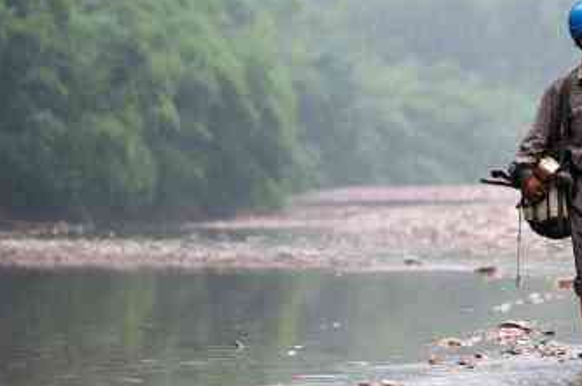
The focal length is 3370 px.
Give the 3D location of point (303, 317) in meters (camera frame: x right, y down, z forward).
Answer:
(0.10, 1.05, 28.43)

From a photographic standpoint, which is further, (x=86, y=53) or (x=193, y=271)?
(x=86, y=53)

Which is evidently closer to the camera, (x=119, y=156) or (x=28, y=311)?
(x=28, y=311)

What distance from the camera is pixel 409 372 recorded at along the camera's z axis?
19.4 metres

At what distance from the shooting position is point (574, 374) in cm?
1860

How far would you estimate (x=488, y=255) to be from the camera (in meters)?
50.7

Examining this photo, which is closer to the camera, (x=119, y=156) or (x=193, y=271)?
(x=193, y=271)

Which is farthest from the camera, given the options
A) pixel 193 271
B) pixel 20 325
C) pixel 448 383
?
pixel 193 271

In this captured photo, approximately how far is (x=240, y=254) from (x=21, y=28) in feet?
69.5

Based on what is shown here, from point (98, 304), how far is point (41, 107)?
44.5m

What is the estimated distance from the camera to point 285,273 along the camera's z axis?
42018 millimetres

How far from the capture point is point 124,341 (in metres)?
23.1

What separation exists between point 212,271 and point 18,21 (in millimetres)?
29403

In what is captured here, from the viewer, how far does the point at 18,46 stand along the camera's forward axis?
71726 mm

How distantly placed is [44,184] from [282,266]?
29968 mm

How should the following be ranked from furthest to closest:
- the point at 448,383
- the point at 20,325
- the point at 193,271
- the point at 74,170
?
the point at 74,170, the point at 193,271, the point at 20,325, the point at 448,383

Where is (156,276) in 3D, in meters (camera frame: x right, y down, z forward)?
(-1.58, 0.99, 39.60)

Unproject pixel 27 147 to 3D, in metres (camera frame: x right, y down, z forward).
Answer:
(-5.67, -0.98, 72.53)

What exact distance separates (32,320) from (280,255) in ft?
77.5

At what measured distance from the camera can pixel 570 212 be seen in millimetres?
20148

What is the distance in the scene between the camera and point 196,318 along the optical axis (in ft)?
91.0

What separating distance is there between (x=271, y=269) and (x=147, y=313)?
1527 cm

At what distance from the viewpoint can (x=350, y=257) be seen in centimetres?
4988
